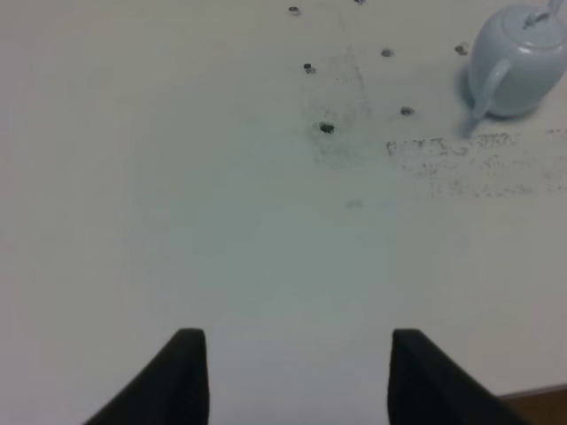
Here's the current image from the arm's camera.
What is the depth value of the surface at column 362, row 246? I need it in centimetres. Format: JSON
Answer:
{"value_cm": 38.0}
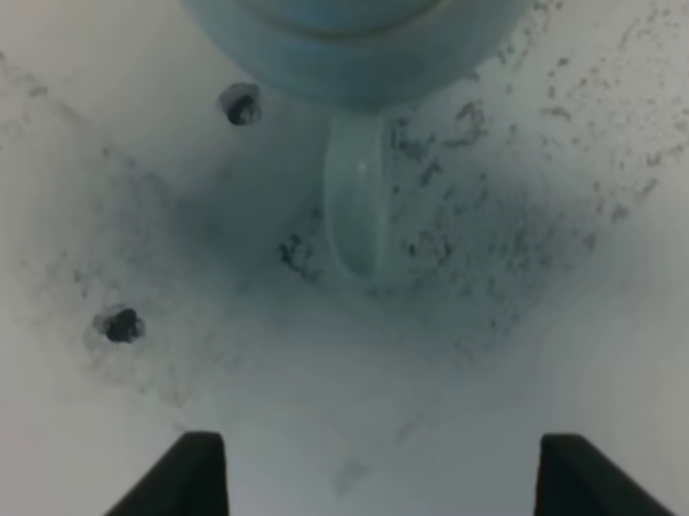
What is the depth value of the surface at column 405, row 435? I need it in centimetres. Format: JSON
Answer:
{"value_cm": 22.5}
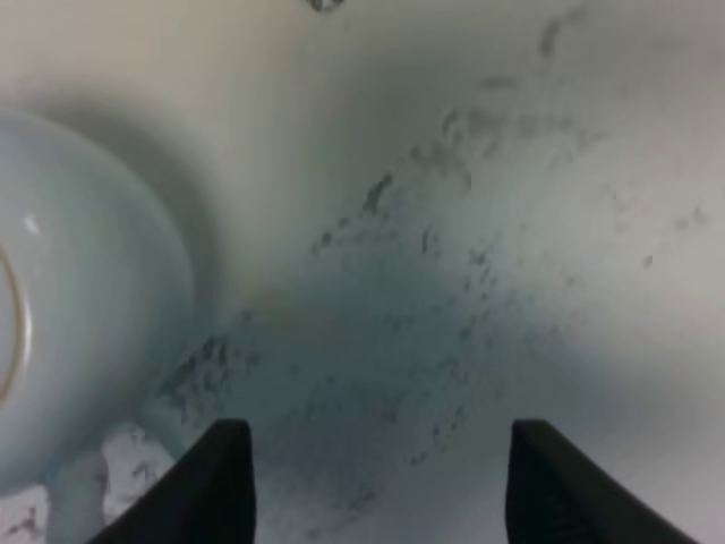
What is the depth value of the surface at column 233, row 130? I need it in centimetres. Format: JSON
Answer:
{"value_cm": 16.7}
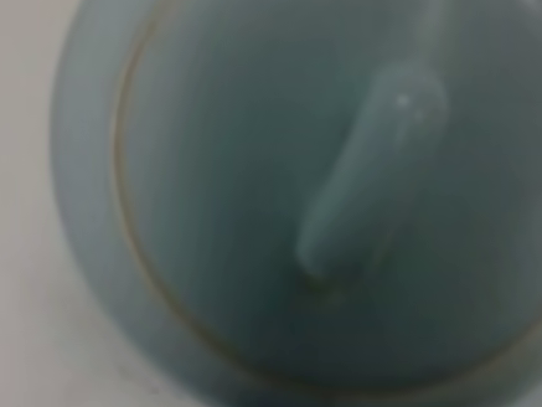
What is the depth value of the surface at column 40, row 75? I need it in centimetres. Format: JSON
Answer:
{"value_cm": 26.9}
